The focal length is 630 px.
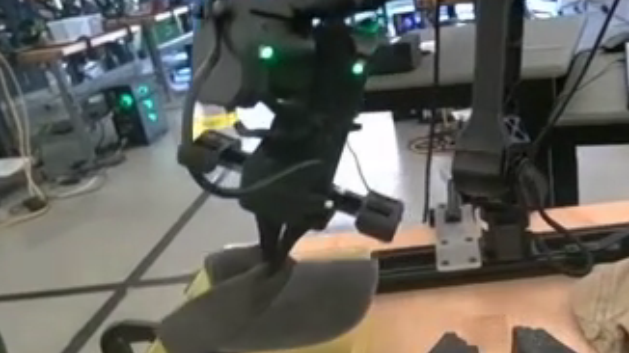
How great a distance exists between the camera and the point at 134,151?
498.4 cm

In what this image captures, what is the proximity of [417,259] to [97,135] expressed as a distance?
462.5 centimetres

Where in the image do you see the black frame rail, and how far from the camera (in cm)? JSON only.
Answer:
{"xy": [581, 240], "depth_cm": 69.2}

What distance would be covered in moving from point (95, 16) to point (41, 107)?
0.744 meters

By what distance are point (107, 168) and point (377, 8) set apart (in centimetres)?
443.1

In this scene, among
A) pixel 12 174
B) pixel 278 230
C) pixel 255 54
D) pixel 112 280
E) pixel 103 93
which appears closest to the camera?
pixel 255 54

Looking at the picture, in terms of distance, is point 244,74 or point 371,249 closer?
point 244,74

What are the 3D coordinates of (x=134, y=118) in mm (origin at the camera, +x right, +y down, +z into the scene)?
(-1329, -421, 5119)

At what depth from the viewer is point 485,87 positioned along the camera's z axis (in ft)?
2.040

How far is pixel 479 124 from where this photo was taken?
632mm

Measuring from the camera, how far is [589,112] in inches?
39.02

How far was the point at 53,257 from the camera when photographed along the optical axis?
10.868 ft

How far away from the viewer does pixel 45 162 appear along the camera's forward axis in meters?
4.552

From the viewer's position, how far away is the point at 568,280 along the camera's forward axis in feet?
2.128

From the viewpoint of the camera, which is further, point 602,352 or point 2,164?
point 2,164

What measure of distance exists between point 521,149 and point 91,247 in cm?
301.9

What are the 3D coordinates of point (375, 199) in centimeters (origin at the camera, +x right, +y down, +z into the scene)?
(5.0, 1.9, 50.3)

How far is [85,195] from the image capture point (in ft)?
13.632
